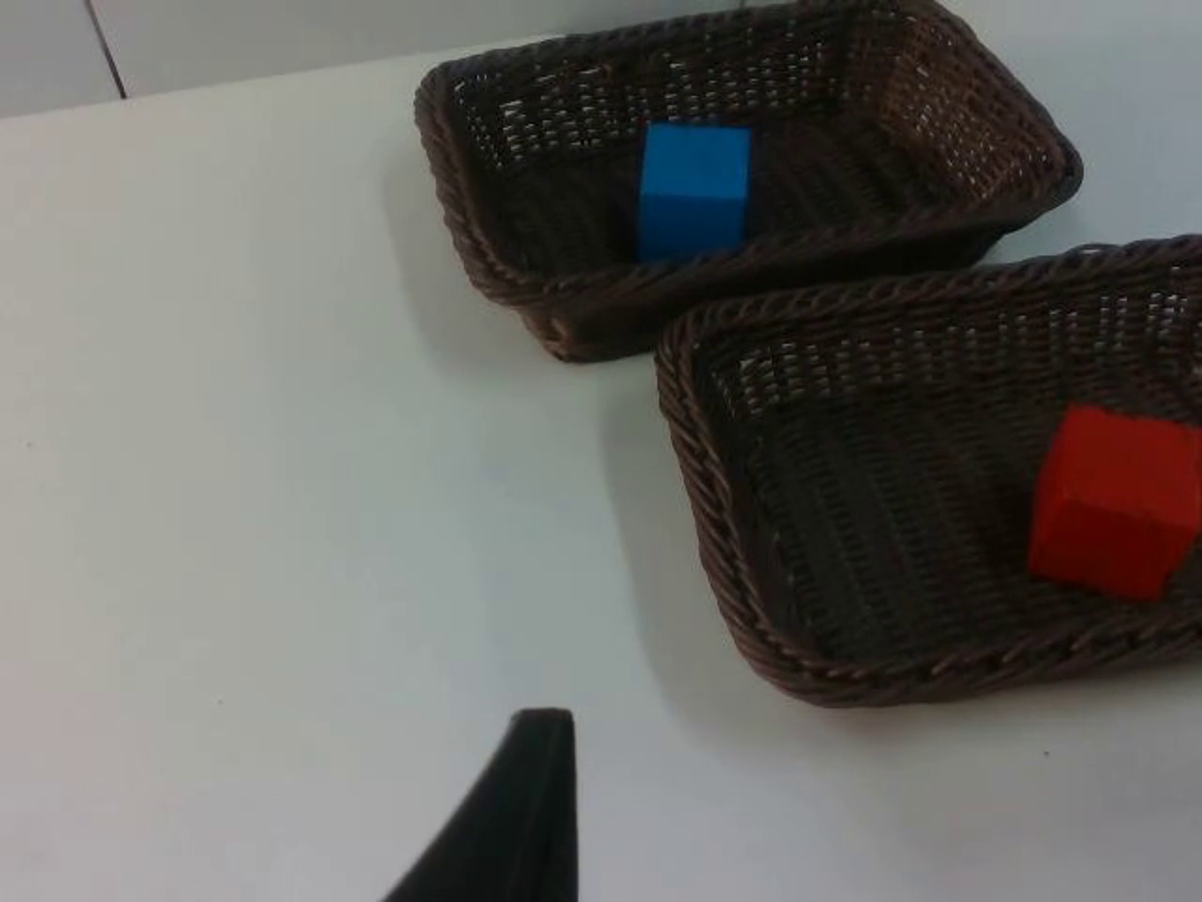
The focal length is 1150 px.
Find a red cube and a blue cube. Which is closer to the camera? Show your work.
Red cube: at (1116, 527), depth ≈ 42.4 cm
Blue cube: at (695, 164), depth ≈ 53.9 cm
Depths: 42.4 < 53.9
Closer to the camera: red cube
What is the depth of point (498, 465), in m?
0.512
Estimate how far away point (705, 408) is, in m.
0.455
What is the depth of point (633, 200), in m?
0.607
